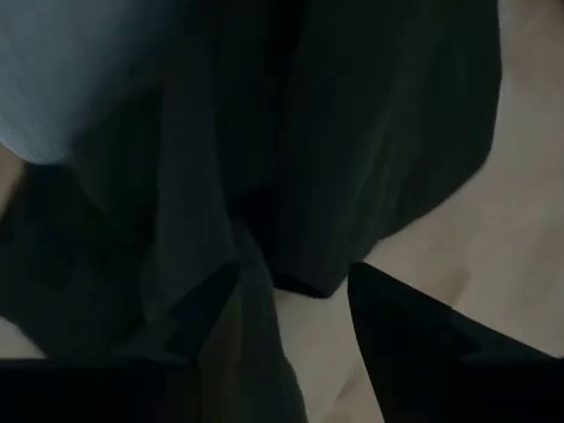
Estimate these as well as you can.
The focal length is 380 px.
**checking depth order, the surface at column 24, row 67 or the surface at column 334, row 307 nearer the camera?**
surface at column 24, row 67

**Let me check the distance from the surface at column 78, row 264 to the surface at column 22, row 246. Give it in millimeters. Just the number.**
35

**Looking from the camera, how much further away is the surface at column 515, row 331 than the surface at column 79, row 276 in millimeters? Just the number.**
103

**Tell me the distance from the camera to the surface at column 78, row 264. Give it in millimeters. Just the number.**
232

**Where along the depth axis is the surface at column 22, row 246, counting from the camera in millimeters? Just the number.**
225

